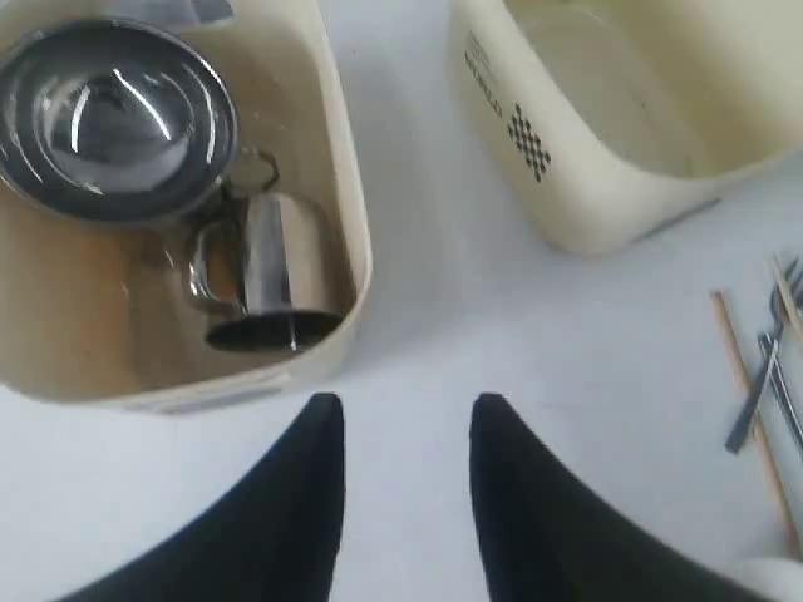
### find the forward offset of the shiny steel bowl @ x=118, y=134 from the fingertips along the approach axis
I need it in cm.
22.1 cm

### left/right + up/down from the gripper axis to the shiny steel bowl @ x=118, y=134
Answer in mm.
Left: 145 mm, up: 27 mm

